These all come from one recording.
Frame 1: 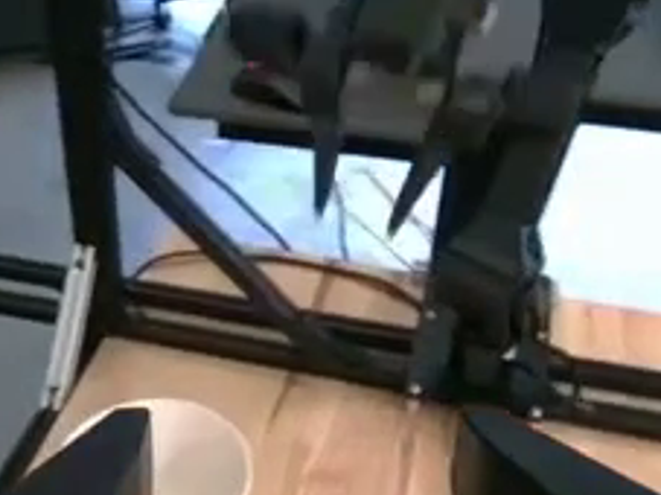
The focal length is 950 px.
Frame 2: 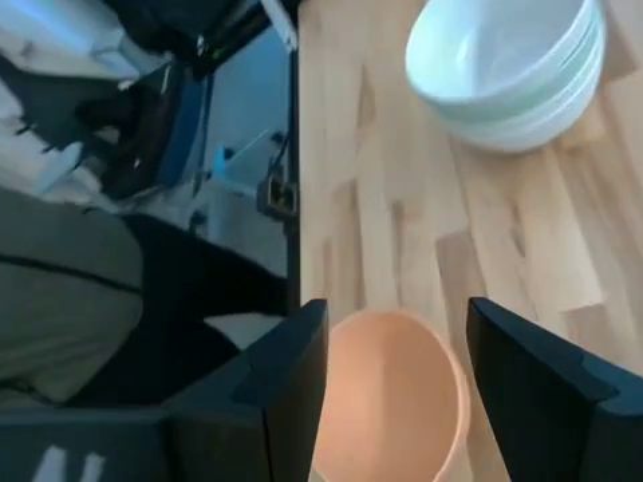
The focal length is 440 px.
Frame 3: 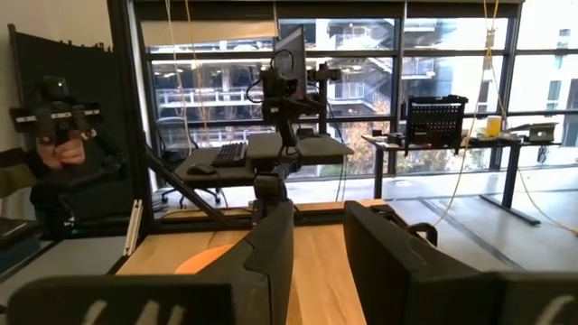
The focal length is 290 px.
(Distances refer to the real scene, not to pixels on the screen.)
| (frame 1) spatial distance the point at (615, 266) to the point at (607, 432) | 1.93 metres |
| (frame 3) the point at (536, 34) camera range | 4.37 metres |
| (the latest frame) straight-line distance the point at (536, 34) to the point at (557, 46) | 0.39 metres |
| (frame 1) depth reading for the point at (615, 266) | 2.74 metres |
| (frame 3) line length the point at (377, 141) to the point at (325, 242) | 2.37 metres |
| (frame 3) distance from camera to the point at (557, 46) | 4.42 metres |
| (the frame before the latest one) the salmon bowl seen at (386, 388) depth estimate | 0.40 metres |
